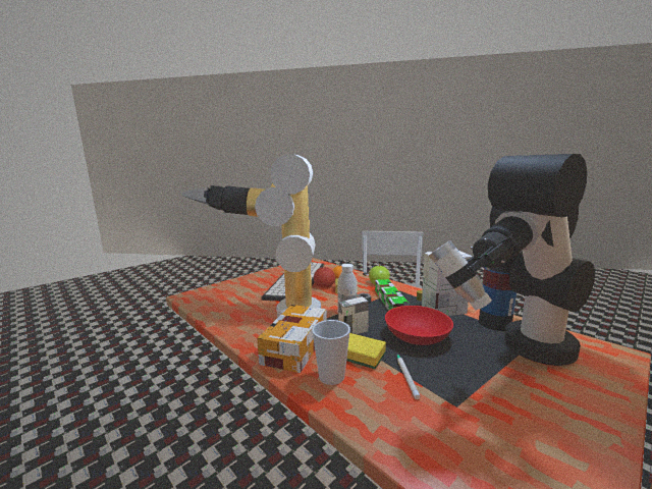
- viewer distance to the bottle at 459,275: 495 mm
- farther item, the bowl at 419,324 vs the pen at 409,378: the bowl
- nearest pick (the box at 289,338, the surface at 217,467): the box at 289,338
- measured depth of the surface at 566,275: 599 mm
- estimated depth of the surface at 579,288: 613 mm
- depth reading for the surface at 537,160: 529 mm
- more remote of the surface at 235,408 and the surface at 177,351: the surface at 177,351
